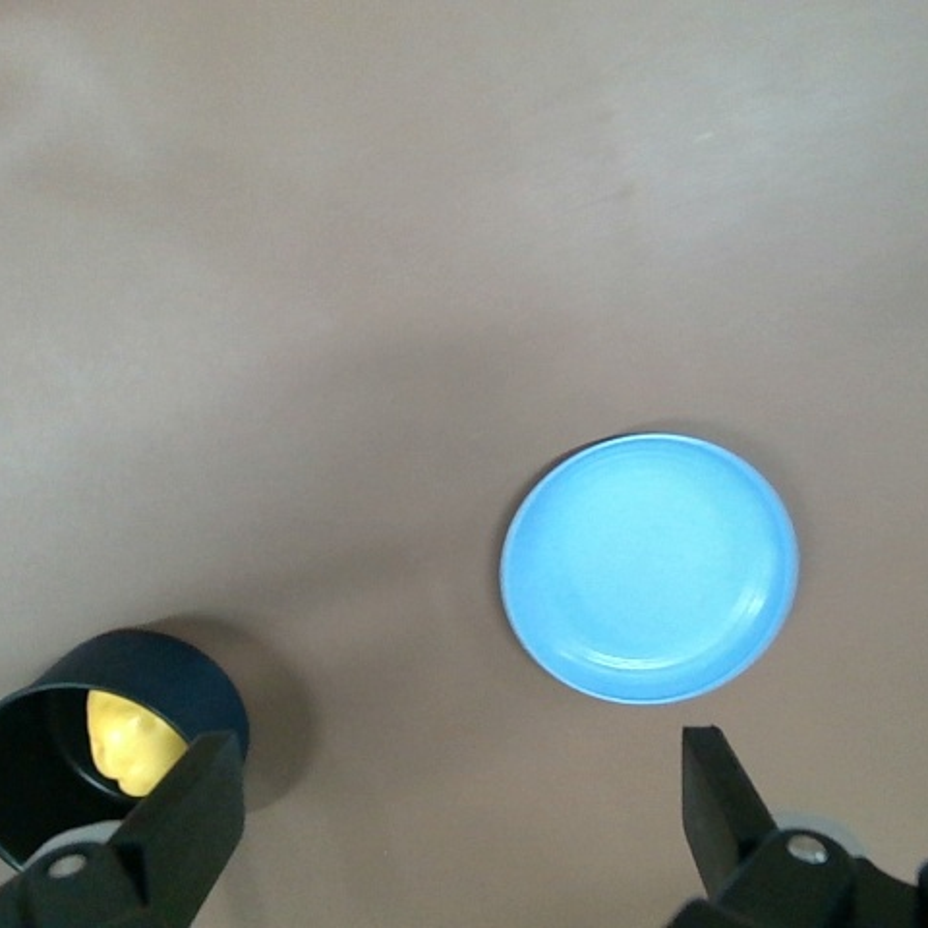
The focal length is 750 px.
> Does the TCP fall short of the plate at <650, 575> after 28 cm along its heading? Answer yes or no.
Yes
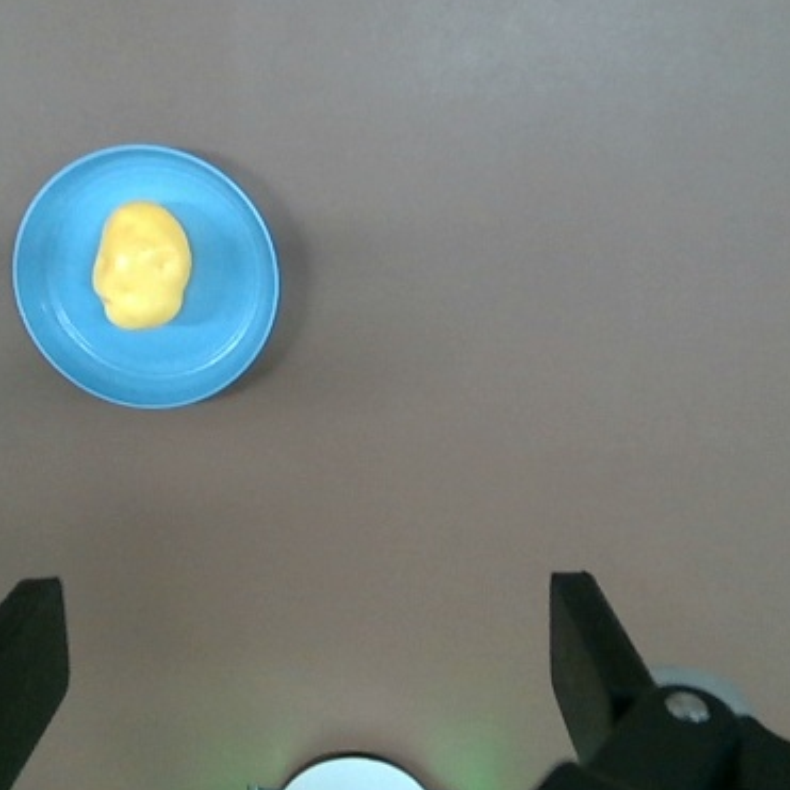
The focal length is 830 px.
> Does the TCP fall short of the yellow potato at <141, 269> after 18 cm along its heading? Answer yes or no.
Yes
